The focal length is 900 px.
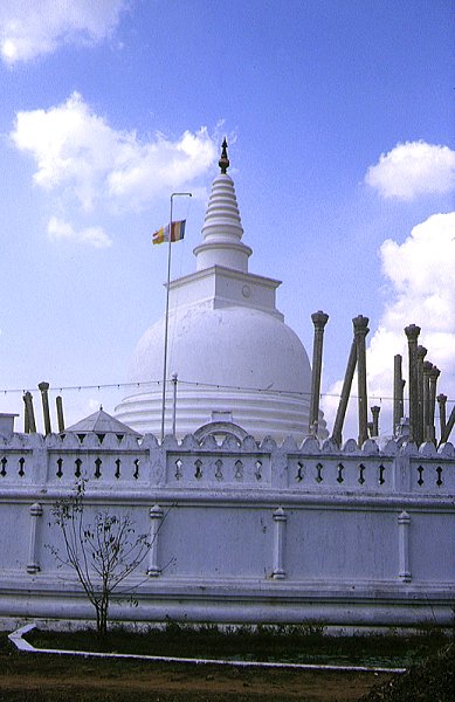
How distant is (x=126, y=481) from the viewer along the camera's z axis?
1625cm

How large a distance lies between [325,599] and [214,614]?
76.0 inches

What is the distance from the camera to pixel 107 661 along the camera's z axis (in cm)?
1210

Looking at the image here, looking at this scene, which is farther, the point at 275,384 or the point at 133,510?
the point at 275,384

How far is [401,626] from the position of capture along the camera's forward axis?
51.1 feet

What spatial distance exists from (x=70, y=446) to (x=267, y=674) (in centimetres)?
638

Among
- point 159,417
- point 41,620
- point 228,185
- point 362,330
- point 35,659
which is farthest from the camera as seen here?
point 228,185

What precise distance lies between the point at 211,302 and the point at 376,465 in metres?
25.0

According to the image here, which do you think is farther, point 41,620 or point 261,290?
point 261,290

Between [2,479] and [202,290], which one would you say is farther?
[202,290]

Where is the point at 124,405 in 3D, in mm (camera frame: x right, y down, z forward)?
(-4518, 2387, 39625)

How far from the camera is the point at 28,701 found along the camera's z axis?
9398mm

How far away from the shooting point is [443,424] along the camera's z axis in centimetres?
3794

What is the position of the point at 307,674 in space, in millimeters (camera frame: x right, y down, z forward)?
(1022, 4156, 11602)

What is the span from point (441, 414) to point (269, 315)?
912 centimetres

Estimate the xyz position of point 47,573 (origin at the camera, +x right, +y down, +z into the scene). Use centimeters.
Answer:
(-316, 391, 1584)

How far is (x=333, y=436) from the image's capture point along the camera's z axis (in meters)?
31.4

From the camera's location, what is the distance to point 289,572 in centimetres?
1580

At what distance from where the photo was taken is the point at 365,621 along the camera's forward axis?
50.9ft

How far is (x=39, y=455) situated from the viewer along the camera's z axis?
53.8 feet

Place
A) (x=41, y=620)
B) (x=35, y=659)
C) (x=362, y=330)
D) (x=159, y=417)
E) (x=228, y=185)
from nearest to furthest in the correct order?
(x=35, y=659) < (x=41, y=620) < (x=362, y=330) < (x=159, y=417) < (x=228, y=185)

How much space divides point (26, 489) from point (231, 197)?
31115mm

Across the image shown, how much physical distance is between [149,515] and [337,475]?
11.3 feet
